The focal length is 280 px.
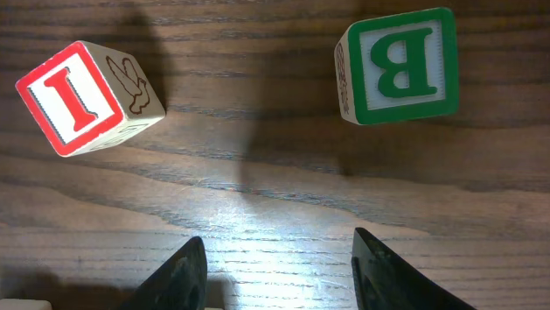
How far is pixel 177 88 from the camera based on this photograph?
0.120 meters

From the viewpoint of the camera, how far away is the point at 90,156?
0.419ft

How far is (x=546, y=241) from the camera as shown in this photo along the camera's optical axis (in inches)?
4.70

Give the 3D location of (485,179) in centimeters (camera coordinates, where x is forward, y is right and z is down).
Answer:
(11.7, 8.7, 1.0)

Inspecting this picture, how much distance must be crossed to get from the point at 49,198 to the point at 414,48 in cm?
16.5

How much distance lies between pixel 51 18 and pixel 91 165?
0.065m

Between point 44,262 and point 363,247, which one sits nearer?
point 363,247

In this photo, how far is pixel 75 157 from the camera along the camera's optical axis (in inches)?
5.05

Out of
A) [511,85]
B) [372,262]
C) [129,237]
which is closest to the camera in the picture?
[372,262]

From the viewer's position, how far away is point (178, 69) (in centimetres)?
11.8

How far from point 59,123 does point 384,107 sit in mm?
107

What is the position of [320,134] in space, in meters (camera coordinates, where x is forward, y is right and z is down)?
(0.119, 0.019, -0.009)

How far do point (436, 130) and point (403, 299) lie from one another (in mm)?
78

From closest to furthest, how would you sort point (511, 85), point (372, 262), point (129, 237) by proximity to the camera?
point (372, 262) < point (511, 85) < point (129, 237)

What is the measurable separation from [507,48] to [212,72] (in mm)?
115

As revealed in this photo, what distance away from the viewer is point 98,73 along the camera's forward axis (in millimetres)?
90

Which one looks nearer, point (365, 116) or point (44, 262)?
point (365, 116)

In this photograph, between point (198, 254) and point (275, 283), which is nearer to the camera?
point (198, 254)

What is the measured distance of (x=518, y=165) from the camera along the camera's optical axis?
0.115 m

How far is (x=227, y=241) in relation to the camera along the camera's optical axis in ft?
0.426

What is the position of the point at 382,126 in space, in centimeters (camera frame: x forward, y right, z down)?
(11.6, 4.4, -1.2)

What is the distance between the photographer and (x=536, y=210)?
11.8 centimetres

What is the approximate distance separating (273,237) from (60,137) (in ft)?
0.298
